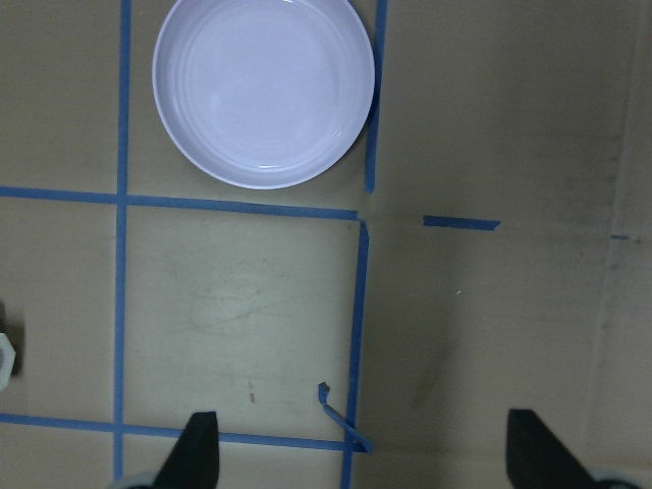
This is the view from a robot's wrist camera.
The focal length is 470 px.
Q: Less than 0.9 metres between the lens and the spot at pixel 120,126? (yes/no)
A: yes
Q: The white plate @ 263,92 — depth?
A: ~0.445 metres
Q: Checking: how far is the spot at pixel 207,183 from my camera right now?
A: ~0.460 metres
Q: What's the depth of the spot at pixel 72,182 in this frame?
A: ~0.463 metres
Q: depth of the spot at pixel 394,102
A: ~0.446 metres
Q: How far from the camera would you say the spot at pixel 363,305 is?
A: ~0.472 metres
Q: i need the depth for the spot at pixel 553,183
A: ~0.453 metres
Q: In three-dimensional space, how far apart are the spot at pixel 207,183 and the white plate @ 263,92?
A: ~0.103 metres
